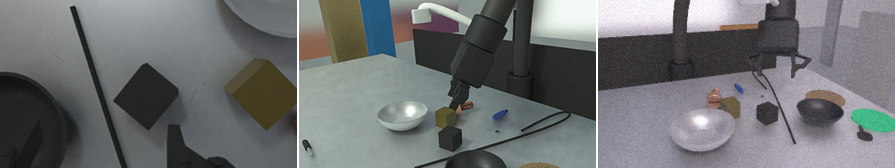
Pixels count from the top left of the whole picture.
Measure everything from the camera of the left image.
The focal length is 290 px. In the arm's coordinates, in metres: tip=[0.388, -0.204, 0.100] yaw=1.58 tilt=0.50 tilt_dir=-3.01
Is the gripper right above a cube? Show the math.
Cube: at (147, 95)
Where the gripper would land: (127, 105)
Error right in the image: about 0.014 m
Error up in the image: about 0.007 m
Image right, in the arm's axes = (cos(yaw), sin(yaw)) = (cos(1.58), sin(1.58)) = (-0.009, 1.000)
Image up, in the arm's axes = (-sin(yaw), cos(yaw)) = (-1.000, -0.009)
Move = error right * image right + error up * image up = 0.014 * (-0.009, 1.000) + 0.007 * (-1.000, -0.009) = (-0.007, 0.014) m
Goal = tip + move = (0.388, -0.204) + (-0.007, 0.014) = (0.381, -0.190) m
Distance to move = sqrt((-0.007)^2 + 0.014^2) = 0.016 m
Lined up (within 0.02 m)? 0.016 < 0.02, so yes
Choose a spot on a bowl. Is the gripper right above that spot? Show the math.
Bowl: at (2, 116)
Where the gripper would land: (127, 105)
Error right in the image: about -0.113 m
Error up in the image: about -0.022 m
Image right, in the arm's axes = (cos(yaw), sin(yaw)) = (cos(1.58), sin(1.58)) = (-0.009, 1.000)
Image up, in the arm's axes = (-sin(yaw), cos(yaw)) = (-1.000, -0.009)
Move = error right * image right + error up * image up = -0.113 * (-0.009, 1.000) + (-0.022) * (-1.000, -0.009) = (0.023, -0.113) m
Goal = tip + move = (0.388, -0.204) + (0.023, -0.113) = (0.411, -0.317) m
Distance to move = sqrt(0.023^2 + (-0.113)^2) = 0.115 m
Lined up (within 0.02 m)? 0.115 >= 0.02, so no
